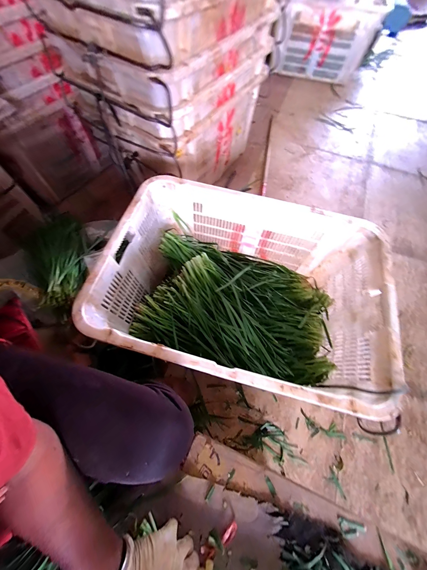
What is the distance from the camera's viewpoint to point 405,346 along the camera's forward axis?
0.738 m

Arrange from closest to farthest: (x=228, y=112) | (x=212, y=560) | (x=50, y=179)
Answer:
1. (x=212, y=560)
2. (x=228, y=112)
3. (x=50, y=179)

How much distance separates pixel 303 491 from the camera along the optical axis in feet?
1.244

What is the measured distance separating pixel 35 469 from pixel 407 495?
0.902 meters

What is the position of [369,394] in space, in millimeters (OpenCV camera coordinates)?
(315, 220, 420)

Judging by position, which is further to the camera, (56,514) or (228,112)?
(228,112)

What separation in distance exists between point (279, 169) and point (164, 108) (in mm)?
731

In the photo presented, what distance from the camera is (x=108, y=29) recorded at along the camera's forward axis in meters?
0.482

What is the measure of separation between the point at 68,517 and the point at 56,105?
46.12 inches

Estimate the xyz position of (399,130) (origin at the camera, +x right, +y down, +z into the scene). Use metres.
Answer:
(1.147, -0.953, 1.282)

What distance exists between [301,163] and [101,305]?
1.202 metres

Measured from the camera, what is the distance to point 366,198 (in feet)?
3.406

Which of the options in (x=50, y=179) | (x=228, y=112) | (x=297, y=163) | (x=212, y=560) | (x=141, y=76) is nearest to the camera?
(x=212, y=560)

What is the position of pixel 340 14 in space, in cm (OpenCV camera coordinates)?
(71.0, -151.7, 116.7)

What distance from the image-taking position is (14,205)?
77.0 cm

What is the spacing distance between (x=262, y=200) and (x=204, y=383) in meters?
0.584

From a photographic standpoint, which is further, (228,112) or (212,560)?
(228,112)

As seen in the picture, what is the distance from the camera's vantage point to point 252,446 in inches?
24.46

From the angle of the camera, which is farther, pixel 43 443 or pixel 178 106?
pixel 178 106

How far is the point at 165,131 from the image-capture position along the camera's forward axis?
63.5 centimetres

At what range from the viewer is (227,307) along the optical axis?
595mm

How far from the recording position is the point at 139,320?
66.6 cm

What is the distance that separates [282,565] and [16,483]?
1.360 feet
